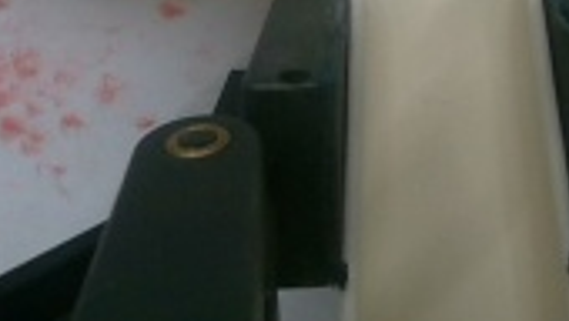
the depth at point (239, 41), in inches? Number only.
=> 5.2
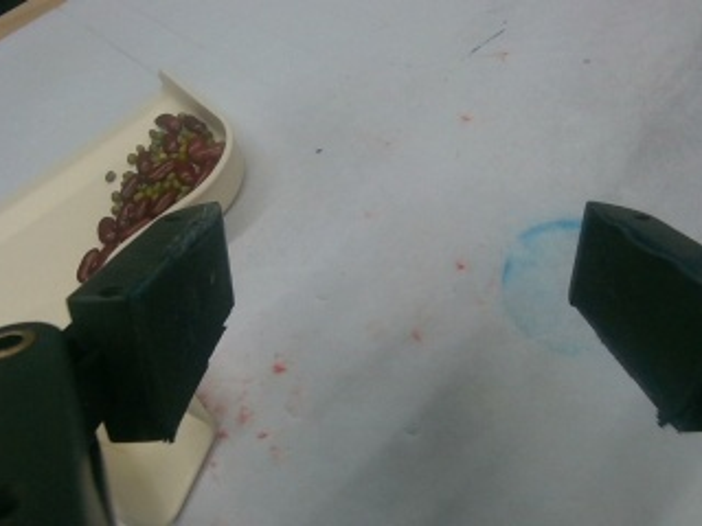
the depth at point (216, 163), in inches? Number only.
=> 8.1
